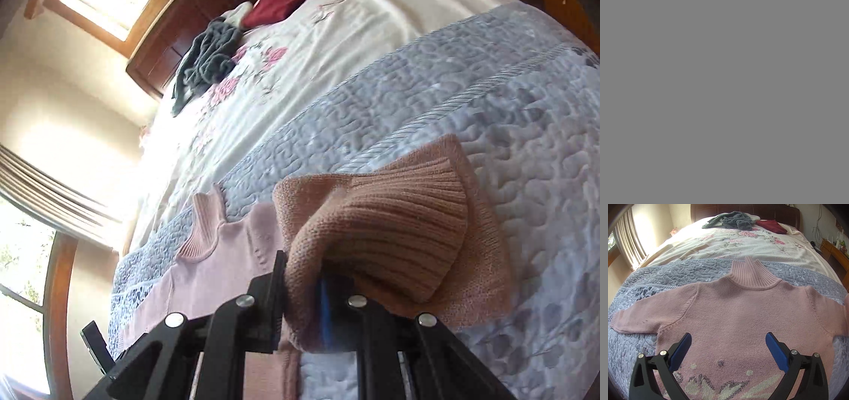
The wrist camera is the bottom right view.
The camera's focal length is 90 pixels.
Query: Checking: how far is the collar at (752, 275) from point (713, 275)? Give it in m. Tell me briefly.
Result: Straight-line distance, the collar at (752, 275) to point (713, 275): 0.134 m.
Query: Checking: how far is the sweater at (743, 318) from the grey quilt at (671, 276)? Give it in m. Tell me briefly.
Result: Straight-line distance, the sweater at (743, 318) to the grey quilt at (671, 276): 0.309 m.
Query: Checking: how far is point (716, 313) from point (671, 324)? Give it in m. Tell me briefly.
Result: Straight-line distance, point (716, 313) to point (671, 324): 0.115 m.
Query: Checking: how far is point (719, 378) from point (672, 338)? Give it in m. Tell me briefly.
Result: Straight-line distance, point (719, 378) to point (672, 338): 0.132 m.
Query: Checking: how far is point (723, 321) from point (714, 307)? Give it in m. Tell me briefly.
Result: Straight-line distance, point (723, 321) to point (714, 307): 0.047 m.
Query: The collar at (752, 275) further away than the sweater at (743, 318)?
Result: yes
